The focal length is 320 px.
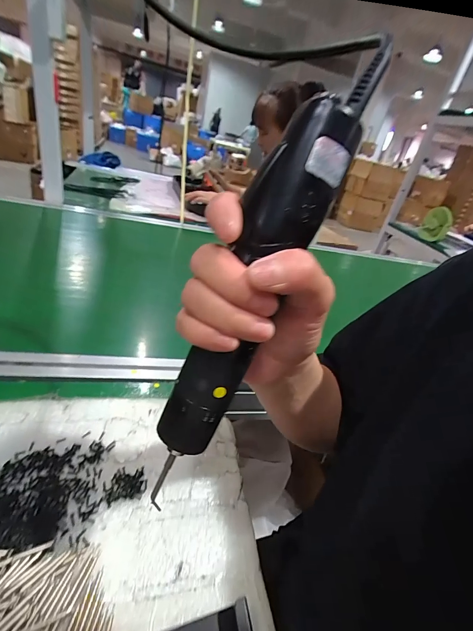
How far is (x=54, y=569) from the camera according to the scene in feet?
0.698

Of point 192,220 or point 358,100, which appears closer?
point 358,100

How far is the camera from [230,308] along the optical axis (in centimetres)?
15.3

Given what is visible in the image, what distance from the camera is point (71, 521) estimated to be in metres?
0.244

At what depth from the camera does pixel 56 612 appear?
19.8 cm

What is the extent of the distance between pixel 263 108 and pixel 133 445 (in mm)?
1084

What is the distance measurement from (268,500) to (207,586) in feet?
2.453

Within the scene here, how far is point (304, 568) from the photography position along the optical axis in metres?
0.321

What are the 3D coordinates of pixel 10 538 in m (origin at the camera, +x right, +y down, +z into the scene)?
(-0.159, 0.157, 0.222)

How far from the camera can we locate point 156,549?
0.240 m

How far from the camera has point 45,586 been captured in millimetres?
205

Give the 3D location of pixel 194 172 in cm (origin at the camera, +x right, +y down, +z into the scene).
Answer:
(-15.7, -53.2, 118.1)

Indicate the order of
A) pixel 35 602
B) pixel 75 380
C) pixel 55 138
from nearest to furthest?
1. pixel 35 602
2. pixel 75 380
3. pixel 55 138

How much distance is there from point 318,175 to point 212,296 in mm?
77

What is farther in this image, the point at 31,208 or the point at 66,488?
the point at 31,208

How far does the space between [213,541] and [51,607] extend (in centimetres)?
11.1

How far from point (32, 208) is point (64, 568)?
2.919 ft

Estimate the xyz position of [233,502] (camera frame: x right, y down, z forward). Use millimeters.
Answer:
(-2, 168, 284)

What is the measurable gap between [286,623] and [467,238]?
7.648 ft

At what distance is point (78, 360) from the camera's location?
1.300 feet

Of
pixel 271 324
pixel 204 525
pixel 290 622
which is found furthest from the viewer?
pixel 290 622

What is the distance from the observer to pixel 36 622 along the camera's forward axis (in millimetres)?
190

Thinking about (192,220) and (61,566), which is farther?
(192,220)
